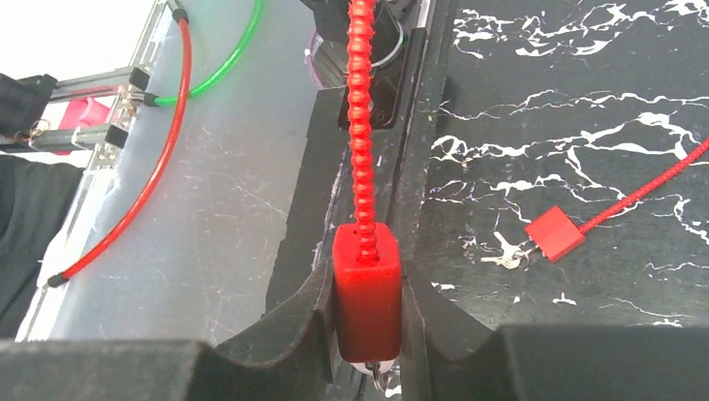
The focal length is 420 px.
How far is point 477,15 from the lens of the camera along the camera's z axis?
1.447ft

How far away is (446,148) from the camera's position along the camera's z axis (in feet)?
1.323

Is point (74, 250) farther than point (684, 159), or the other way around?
point (74, 250)

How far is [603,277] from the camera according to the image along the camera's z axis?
29.9cm

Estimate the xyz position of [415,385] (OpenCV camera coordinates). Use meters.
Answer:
(0.014, 0.041, 0.091)

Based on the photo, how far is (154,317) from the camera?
0.526m

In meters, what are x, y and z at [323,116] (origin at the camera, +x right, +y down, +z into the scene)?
(-0.036, -0.098, 0.499)

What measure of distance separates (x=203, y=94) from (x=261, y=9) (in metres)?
0.152

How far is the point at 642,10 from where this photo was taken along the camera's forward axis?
354mm

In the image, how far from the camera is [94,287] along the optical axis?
610 millimetres

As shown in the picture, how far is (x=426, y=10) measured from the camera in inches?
18.94

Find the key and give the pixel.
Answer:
(379,372)

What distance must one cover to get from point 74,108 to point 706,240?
96.0 centimetres

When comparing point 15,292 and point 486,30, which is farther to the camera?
point 15,292

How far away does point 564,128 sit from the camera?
1.158 feet

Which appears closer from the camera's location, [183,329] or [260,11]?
[183,329]

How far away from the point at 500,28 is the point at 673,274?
277 millimetres

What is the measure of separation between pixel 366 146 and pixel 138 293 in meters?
0.552
